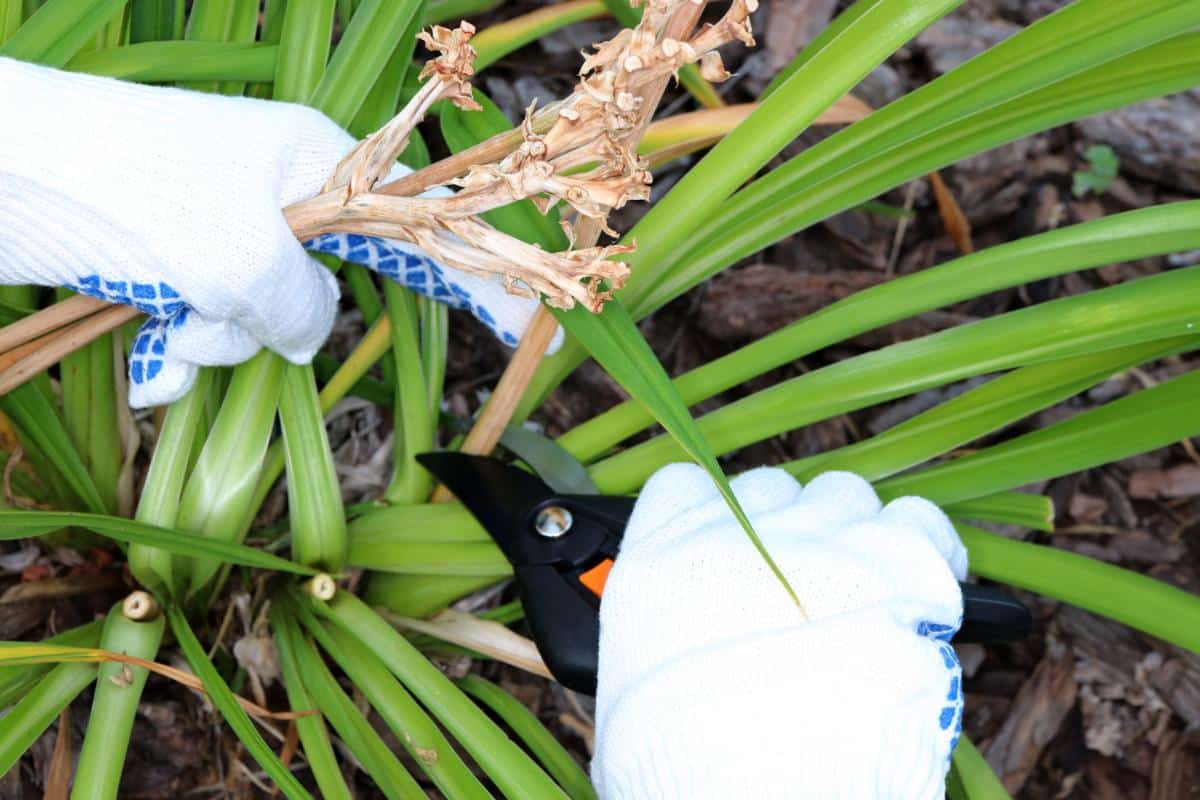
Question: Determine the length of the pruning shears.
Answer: 7.9 inches end to end.

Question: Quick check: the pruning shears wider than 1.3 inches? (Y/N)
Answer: Y

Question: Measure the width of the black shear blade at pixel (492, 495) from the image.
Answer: About 0.8 inches, judging by the image.

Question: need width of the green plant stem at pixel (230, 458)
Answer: It measures about 0.8 inches.

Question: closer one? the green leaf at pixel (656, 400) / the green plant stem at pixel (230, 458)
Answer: The green leaf, by the look of it.

